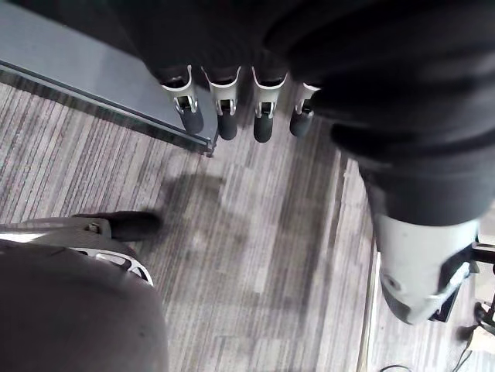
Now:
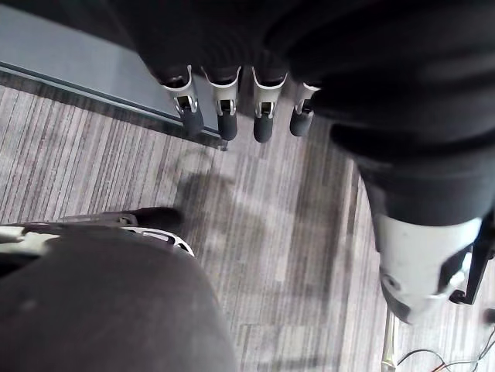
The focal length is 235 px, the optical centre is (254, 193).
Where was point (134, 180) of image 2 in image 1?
[113, 181]
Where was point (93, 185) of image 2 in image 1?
[68, 185]
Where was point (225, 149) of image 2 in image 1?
[211, 155]
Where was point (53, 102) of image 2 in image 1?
[32, 96]
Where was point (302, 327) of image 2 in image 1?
[278, 340]
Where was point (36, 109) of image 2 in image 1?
[13, 102]
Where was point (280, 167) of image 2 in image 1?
[265, 177]
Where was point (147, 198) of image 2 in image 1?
[125, 201]
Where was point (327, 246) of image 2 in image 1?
[308, 258]
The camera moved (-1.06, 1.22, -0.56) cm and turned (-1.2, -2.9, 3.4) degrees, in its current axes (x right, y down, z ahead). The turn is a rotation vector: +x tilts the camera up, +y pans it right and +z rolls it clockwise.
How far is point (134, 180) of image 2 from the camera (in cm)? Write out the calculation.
In image 1: (113, 181)
Lens distortion: small
Corrected for the turn = (113, 181) rotated by (1.2, 2.9, -3.4) degrees = (128, 184)
Disparity in x = 128 - 134 = -6 px, too small to triangulate
Depth by eye ≈ 55.5 cm
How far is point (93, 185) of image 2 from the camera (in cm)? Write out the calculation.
In image 1: (68, 185)
Lens distortion: small
Corrected for the turn = (68, 185) rotated by (1.2, 2.9, -3.4) degrees = (86, 191)
Disparity in x = 86 - 93 = -7 px, too small to triangulate
Depth by eye ≈ 52.6 cm
